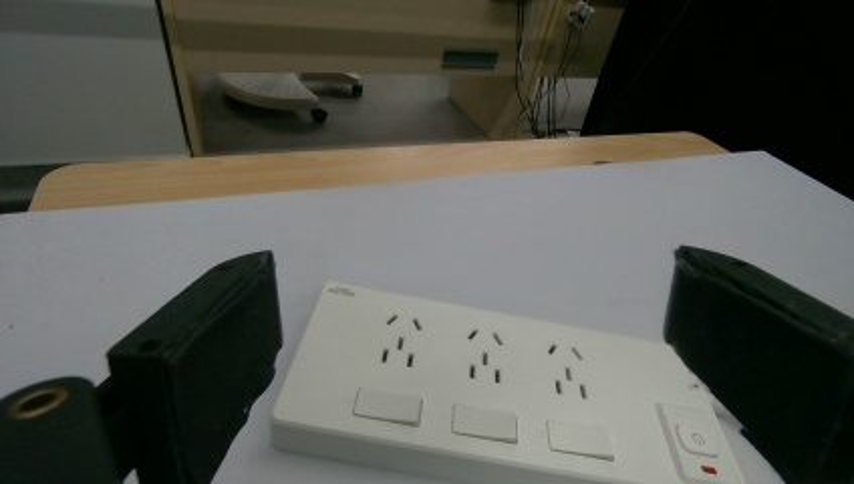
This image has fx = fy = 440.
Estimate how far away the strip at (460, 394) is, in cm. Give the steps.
Actual size ≈ 21.1 cm
Endpoints: (293, 364), (725, 443)
Apparent size = √((725 - 293)² + (443 - 364)²) = 439 px
Distance from the camera = focal length × actual size / apparent size = 440 × 21.1 / 439 = 21.1 cm
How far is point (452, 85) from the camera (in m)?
2.126
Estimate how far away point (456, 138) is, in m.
1.831
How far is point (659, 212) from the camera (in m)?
0.419
